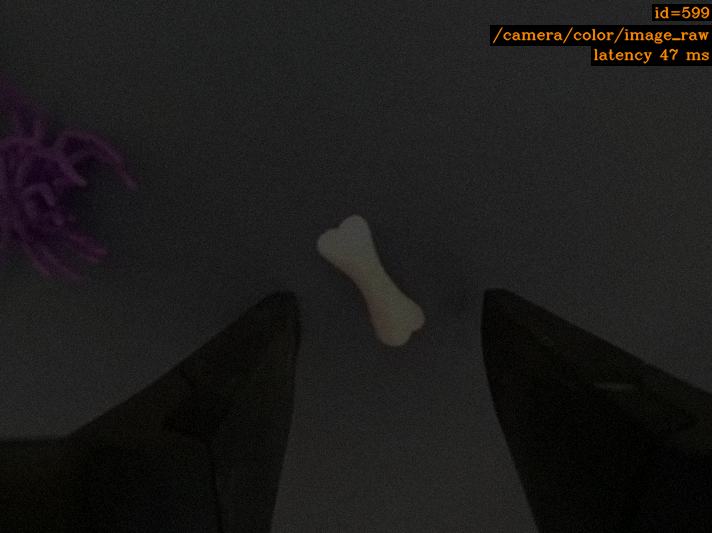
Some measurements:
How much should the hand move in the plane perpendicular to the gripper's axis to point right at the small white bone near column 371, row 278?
left by 0.002 metres, then up by 0.010 metres

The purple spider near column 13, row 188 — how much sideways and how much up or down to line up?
left by 0.058 metres, then up by 0.029 metres

